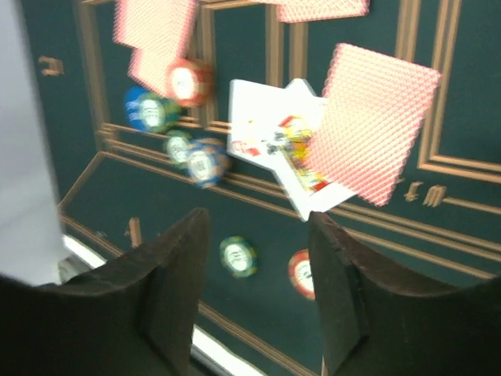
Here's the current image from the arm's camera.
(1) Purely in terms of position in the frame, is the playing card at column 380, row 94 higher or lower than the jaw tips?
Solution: Higher.
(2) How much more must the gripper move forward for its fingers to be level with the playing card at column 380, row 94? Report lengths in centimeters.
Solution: Around 8.6 cm.
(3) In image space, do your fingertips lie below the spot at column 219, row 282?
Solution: No.
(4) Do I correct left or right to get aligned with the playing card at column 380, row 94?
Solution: Right.
